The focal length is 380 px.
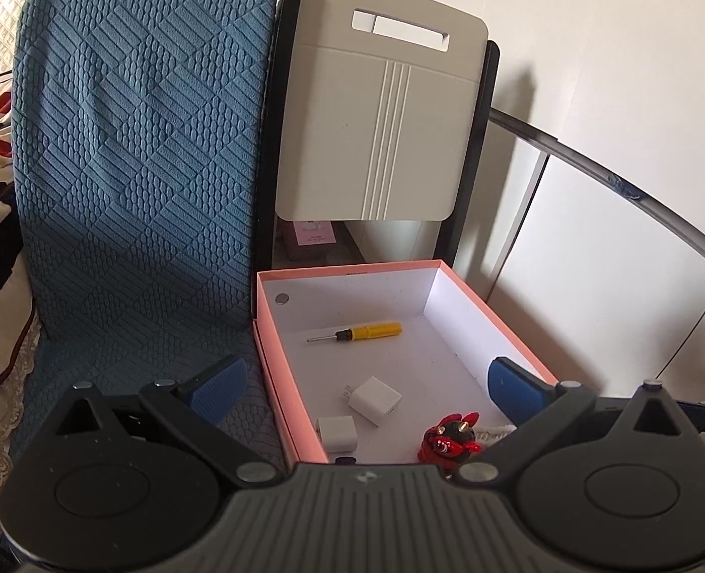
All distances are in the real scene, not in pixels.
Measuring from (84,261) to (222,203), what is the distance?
22.5 centimetres

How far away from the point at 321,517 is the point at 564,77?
692mm

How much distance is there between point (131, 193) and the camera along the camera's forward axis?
411 millimetres

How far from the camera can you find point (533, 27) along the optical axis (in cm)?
52.6

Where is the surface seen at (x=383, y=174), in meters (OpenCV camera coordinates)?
(0.044, -0.159, 0.517)

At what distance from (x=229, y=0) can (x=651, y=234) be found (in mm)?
614

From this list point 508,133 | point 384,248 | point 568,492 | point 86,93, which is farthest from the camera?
point 384,248

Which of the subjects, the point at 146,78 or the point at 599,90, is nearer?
the point at 146,78

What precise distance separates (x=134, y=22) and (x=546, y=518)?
0.517 m

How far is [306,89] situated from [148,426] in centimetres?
43.4

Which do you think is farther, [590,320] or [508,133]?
[508,133]

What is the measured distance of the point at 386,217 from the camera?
55.5 cm

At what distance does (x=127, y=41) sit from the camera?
1.019 ft

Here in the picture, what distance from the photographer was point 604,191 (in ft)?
1.480

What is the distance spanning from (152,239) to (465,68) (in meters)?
0.509

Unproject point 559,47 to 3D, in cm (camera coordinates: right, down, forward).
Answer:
(36.0, -41.5, 48.1)

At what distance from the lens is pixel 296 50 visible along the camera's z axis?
0.383 meters

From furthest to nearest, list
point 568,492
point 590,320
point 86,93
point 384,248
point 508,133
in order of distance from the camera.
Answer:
point 384,248, point 508,133, point 590,320, point 86,93, point 568,492

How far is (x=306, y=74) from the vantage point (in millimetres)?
405

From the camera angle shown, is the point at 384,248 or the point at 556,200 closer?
the point at 556,200

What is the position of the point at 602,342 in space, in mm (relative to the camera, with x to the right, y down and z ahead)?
(380, 90, 476)

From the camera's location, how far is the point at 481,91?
494 mm

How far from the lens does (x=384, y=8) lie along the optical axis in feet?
1.275
